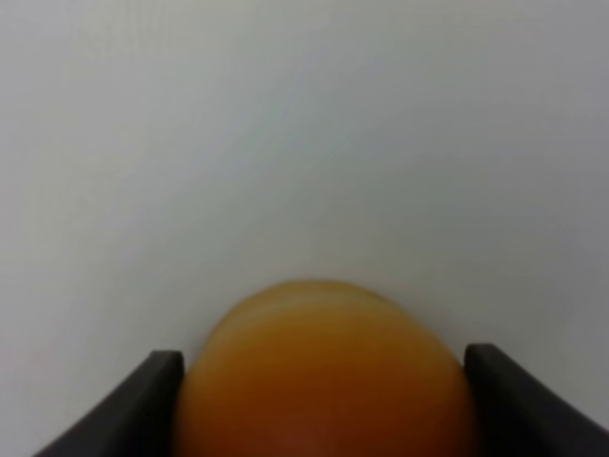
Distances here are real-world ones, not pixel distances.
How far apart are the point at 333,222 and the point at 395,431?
0.178 ft

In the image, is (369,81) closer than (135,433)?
No

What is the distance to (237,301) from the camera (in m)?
0.14

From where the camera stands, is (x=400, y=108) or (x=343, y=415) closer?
(x=343, y=415)

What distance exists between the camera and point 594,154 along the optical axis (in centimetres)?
13.1

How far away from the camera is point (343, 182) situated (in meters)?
0.13

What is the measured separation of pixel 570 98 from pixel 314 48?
5.7cm

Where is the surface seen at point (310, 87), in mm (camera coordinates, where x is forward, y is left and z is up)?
(123, -2, 31)

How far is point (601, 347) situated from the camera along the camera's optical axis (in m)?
0.15

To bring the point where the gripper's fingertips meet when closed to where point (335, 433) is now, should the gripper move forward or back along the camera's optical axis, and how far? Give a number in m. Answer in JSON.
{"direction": "back", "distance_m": 0.030}

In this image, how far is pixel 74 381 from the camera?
14.3 cm

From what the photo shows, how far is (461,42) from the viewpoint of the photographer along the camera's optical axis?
0.12m

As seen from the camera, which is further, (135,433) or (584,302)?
(584,302)

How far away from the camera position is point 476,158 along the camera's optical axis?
0.13 meters

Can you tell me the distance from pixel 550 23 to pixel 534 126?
0.02 m

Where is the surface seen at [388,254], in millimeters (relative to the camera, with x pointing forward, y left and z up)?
(136, -21, -5)

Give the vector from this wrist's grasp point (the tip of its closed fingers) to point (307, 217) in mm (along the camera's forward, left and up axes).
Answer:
(13, 3, 34)

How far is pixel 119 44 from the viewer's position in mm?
120

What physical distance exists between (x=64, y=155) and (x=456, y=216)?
89 mm

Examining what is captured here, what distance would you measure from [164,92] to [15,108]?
1.27 inches

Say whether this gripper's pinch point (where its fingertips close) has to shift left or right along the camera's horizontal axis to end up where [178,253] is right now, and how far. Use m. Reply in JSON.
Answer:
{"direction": "left", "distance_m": 0.034}

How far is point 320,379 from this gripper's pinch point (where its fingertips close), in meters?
0.03

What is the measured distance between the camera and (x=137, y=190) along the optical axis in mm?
129

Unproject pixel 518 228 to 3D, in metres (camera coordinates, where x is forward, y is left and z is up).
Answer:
(0.136, -0.051, 0.001)
